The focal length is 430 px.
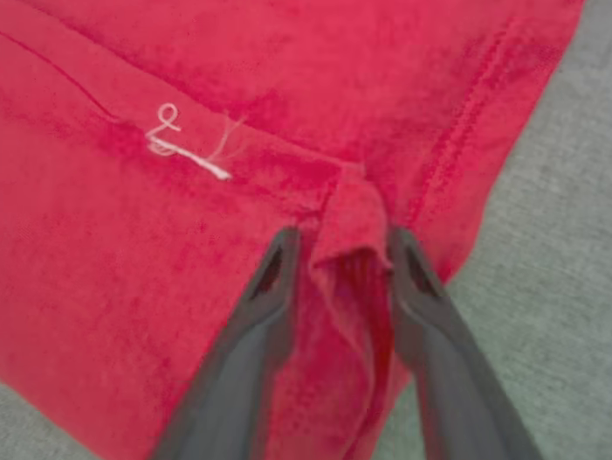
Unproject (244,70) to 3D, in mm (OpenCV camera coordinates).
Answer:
(-18, -46, 124)

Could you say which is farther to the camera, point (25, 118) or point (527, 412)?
point (25, 118)

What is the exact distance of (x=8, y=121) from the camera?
13.2cm

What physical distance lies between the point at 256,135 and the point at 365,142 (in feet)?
0.10

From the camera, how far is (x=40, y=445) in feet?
0.41

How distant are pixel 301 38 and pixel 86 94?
0.209 feet

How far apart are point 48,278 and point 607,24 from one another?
17.8 centimetres

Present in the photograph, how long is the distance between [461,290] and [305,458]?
0.06 metres

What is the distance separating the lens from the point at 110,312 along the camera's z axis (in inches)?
4.69

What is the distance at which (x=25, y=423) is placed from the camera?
0.414ft

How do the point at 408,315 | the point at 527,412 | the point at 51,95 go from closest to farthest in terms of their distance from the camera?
the point at 408,315 → the point at 527,412 → the point at 51,95

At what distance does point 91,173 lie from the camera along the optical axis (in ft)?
0.41

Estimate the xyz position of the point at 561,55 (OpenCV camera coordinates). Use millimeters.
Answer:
(72, -50, 114)

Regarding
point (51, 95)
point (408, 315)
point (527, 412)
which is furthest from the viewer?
point (51, 95)

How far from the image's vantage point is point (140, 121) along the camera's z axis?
0.398ft

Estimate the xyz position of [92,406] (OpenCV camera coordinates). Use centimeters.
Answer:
(-5.6, 4.6, 11.8)

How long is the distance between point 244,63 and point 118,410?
0.10m

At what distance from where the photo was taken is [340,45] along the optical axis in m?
0.12

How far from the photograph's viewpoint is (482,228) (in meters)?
0.11

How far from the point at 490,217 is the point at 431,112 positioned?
32mm

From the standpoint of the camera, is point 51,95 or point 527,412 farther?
point 51,95

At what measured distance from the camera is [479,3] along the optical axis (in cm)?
11.3
